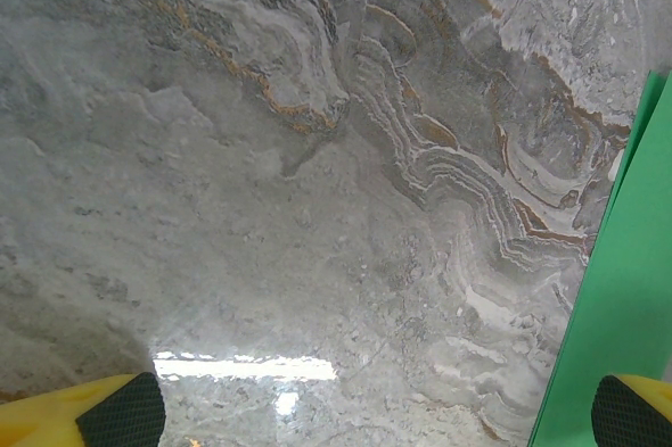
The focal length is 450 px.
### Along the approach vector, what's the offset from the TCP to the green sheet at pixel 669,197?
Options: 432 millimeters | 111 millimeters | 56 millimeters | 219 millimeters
111 millimeters

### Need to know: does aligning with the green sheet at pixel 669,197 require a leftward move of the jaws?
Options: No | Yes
No

